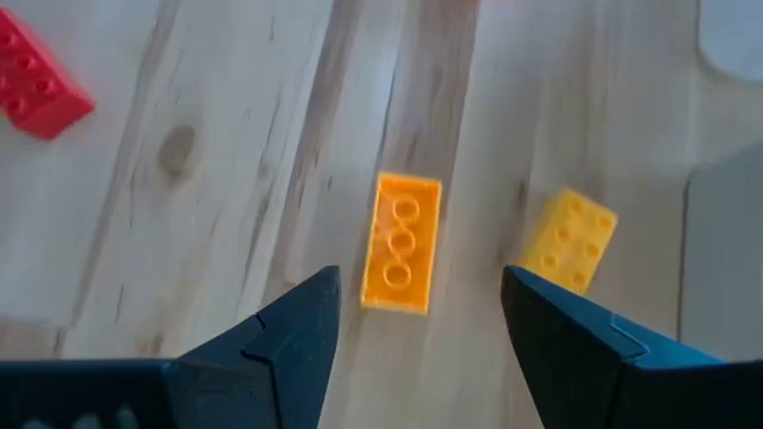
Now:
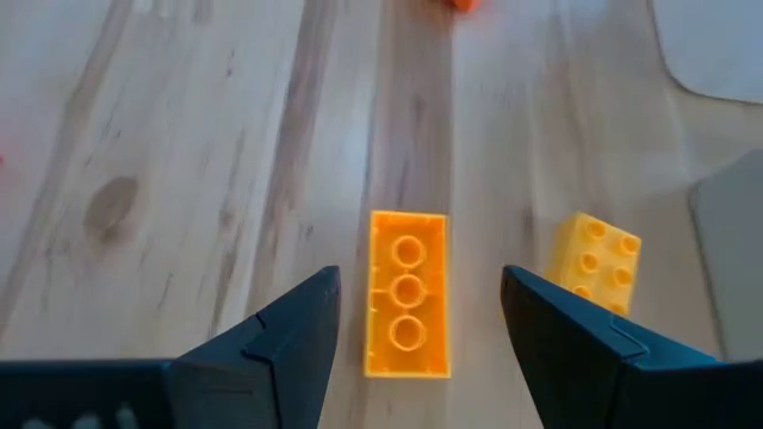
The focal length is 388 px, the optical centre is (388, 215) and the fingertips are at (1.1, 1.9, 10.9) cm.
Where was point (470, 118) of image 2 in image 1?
[484, 90]
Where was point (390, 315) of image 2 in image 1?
[385, 259]
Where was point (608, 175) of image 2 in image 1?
[609, 154]
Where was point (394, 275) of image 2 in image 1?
[392, 229]
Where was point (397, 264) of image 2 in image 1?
[396, 220]
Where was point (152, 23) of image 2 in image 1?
out of view
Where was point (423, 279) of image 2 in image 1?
[416, 234]
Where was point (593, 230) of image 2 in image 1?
[573, 207]
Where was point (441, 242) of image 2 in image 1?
[435, 205]
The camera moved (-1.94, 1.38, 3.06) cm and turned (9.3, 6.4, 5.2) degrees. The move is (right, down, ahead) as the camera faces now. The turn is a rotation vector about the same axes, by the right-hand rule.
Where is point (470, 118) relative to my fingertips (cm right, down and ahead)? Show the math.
Same point in image 1: (484, 90)
Lens distortion: small
Corrected for the turn = (484, 90) rotated by (-9.3, -6.4, -5.2) degrees = (428, 153)
Shift in x = 428 - 470 = -42 px
Pixels from centre = 428 - 388 = 40 px
Depth = (focal length * move right - pixels from centre * move ahead) / shift = (388 * (-1.94) - 40 * 3.06) / (-42) = (-752.72 - 122.4) / (-42) = -875.12 / (-42) = 20.8 cm
Right of the camera = (x - centre x) * depth / focal length = (470 - 388) * 20.8 / 388 = 4.4 cm
Down from the camera = (y - centre y) * depth / focal length = (118 - 215) * 20.8 / 388 = -5.2 cm
From the fingertips = (right, down, depth) - fingertips = (4.4, -5.2, 20.8) - (1.1, 1.9, 10.9) = (3.3, -7.1, 9.9) cm
Between the fingers? no
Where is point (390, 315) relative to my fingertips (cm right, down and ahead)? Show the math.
Same point in image 1: (385, 259)
Lens distortion: small
Corrected for the turn = (385, 259) rotated by (-9.3, -6.4, -5.2) degrees = (348, 327)
Shift in x = 348 - 390 = -42 px
Pixels from centre = 348 - 388 = -40 px
Depth = (focal length * move right - pixels from centre * move ahead) / shift = (388 * (-1.94) - (-40) * 3.06) / (-42) = (-752.72 - (-122.4)) / (-42) = -630.32 / (-42) = 15.0 cm
Right of the camera = (x - centre x) * depth / focal length = (390 - 388) * 15.0 / 388 = 0.1 cm
Down from the camera = (y - centre y) * depth / focal length = (315 - 215) * 15.0 / 388 = 3.9 cm
From the fingertips = (right, down, depth) - fingertips = (0.1, 3.9, 15.0) - (1.1, 1.9, 10.9) = (-1.0, 2.0, 4.1) cm
Between the fingers? no
